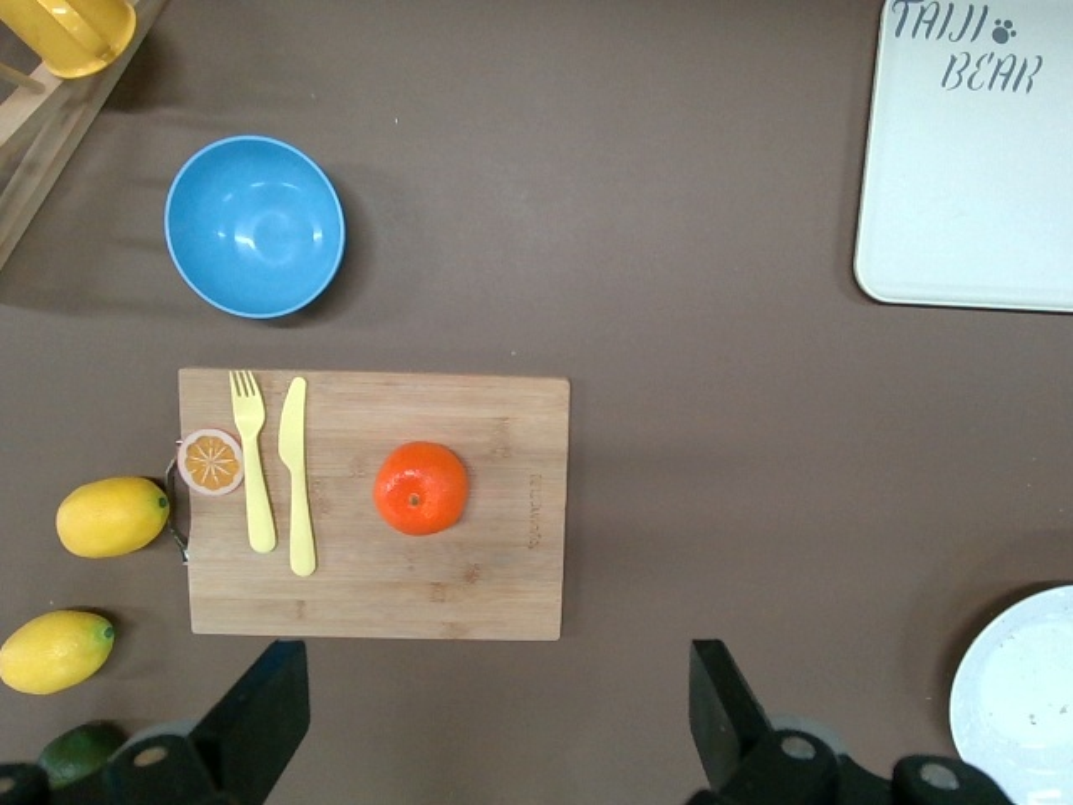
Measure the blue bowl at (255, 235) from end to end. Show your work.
Physical size: about 13.6 cm
Opposite edges: (254, 136), (254, 317)
Size in the image = 317 - 136 = 181 px
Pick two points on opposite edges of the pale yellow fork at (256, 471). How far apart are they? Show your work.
Physical size: about 15.8 cm
Opposite edges: (244, 371), (266, 553)
Size in the image = sqrt((266 - 244)^2 + (553 - 371)^2) = 183 px
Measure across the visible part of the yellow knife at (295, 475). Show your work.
Physical size: about 16.7 cm
Opposite edges: (290, 385), (301, 576)
Size in the image = sqrt((301 - 290)^2 + (576 - 385)^2) = 191 px
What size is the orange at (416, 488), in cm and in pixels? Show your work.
Physical size: about 7.4 cm
Opposite edges: (374, 488), (468, 488)
Size in the image = 468 - 374 = 94 px
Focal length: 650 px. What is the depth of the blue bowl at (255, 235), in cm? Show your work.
Depth = focal length * physical size / size in the image = 650 * 13.6 / 181 = 48.8 cm
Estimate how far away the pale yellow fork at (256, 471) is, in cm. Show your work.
Depth = focal length * physical size / size in the image = 650 * 15.8 / 183 = 56.1 cm
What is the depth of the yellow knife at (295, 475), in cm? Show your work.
Depth = focal length * physical size / size in the image = 650 * 16.7 / 191 = 56.8 cm
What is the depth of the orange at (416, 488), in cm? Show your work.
Depth = focal length * physical size / size in the image = 650 * 7.4 / 94 = 51.2 cm
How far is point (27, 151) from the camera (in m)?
0.501
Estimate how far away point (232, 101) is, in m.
0.525
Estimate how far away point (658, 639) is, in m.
0.597
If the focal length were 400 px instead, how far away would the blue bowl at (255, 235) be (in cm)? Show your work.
Depth = focal length * physical size / size in the image = 400 * 13.6 / 181 = 30.1 cm
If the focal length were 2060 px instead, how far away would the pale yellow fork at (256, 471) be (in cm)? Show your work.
Depth = focal length * physical size / size in the image = 2060 * 15.8 / 183 = 177.9 cm
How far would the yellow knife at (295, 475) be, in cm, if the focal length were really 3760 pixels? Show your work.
Depth = focal length * physical size / size in the image = 3760 * 16.7 / 191 = 328.8 cm
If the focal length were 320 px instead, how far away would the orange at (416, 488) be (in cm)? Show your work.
Depth = focal length * physical size / size in the image = 320 * 7.4 / 94 = 25.2 cm
